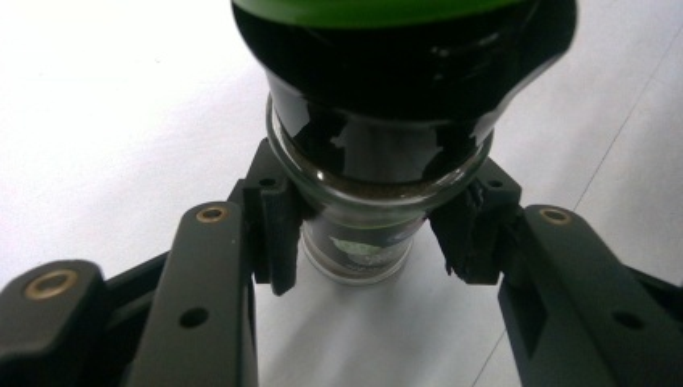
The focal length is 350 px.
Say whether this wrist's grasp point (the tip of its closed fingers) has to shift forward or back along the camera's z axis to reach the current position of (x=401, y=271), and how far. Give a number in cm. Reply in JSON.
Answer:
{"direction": "forward", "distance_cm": 2.1}

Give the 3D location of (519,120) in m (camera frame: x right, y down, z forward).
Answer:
(0.081, -0.033, 0.158)

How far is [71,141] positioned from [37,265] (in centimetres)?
5.4

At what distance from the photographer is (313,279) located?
127mm

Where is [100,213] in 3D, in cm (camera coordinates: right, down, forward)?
(-9.5, 0.8, 13.7)

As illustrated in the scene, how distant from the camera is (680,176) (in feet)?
0.482

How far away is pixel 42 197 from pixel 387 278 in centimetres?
14.0

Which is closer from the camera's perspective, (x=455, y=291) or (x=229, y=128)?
(x=455, y=291)

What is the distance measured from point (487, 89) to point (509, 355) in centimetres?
11.1

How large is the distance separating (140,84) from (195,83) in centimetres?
2.6

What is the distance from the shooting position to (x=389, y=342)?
11.9cm

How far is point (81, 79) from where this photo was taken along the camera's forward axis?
0.164 metres

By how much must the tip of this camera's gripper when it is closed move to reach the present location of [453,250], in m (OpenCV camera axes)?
(0.017, 0.016, -0.038)

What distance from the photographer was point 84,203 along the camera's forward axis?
5.44 inches

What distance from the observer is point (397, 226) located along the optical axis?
0.062 metres

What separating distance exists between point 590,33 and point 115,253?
0.247 metres

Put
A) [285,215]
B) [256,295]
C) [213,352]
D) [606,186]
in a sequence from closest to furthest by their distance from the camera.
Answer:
[213,352] → [285,215] → [256,295] → [606,186]

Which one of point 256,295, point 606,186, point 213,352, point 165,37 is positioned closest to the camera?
point 213,352

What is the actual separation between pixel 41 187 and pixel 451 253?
0.161 meters

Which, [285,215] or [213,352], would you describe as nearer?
[213,352]

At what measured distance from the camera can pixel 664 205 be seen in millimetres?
141

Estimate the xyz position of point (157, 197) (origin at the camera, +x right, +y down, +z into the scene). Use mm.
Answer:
(-74, 1, 140)

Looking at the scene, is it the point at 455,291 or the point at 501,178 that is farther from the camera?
the point at 455,291

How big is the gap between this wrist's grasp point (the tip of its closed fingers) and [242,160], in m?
0.062

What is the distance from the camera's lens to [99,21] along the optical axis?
0.180 meters

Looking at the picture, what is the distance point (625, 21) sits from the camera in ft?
0.615

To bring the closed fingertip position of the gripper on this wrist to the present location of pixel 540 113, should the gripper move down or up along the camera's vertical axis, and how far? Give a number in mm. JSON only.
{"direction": "up", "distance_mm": 32}
